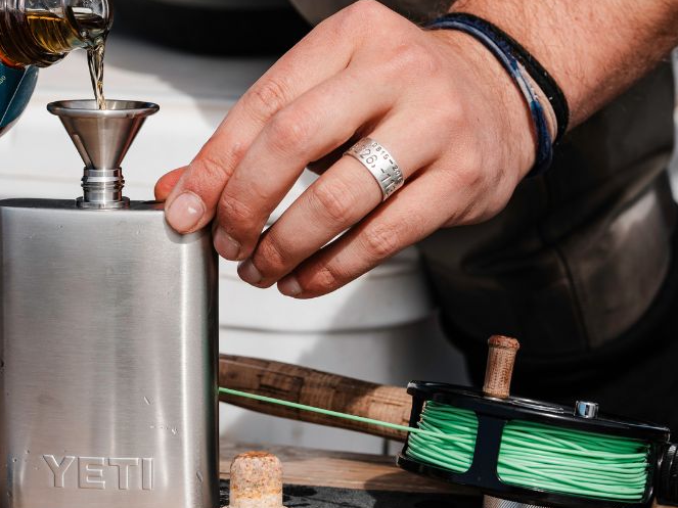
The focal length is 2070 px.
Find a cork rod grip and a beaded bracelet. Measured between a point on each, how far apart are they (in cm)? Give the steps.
Cork rod grip: pixel (313, 394), depth ≈ 92.3 cm
Beaded bracelet: pixel (515, 73), depth ≈ 85.8 cm
Offset across the image ≈ 16.2 cm
Depth offset = 92.3 - 85.8 = 6.5 cm
Straight-line distance = √(offset across the image² + depth offset²) = √(16.2² + 6.5²) = 17.5 cm
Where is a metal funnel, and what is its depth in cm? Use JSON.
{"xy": [102, 142], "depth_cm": 81.9}
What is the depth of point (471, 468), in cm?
81.0
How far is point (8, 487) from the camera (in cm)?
83.7
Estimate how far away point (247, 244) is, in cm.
82.1
